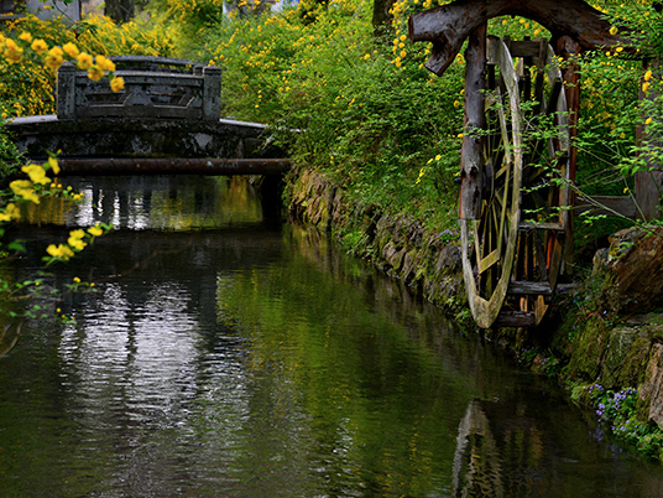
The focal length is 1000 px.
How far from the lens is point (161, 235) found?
17.2 m

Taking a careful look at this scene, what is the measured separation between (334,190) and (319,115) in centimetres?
129

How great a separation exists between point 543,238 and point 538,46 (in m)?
1.92

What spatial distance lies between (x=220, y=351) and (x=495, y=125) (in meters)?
3.50

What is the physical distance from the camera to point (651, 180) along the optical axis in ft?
28.7

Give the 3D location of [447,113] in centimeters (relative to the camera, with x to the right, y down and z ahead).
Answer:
(146, -171, 1256)

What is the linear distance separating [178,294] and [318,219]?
5.67m

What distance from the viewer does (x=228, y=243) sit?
54.5ft

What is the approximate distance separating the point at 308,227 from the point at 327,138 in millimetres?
1759

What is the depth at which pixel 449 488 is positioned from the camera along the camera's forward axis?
6409 millimetres

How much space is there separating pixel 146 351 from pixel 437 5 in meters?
4.42

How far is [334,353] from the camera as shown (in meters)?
9.67

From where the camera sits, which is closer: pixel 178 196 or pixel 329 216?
pixel 329 216

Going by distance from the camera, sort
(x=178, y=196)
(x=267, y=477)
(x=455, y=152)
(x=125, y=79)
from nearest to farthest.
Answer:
(x=267, y=477), (x=455, y=152), (x=125, y=79), (x=178, y=196)

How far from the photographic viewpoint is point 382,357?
9.60m

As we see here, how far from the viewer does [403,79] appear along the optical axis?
1317 cm

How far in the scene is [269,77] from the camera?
20534 millimetres

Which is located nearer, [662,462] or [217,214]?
[662,462]

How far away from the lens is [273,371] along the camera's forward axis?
29.4ft

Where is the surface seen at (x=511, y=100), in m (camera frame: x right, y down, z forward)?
(1.59, -1.31, 8.84)

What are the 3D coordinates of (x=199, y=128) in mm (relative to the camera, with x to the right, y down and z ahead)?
(-2564, -2347, 19244)

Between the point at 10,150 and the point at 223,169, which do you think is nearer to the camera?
the point at 10,150

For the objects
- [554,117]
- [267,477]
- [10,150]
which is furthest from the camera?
[10,150]
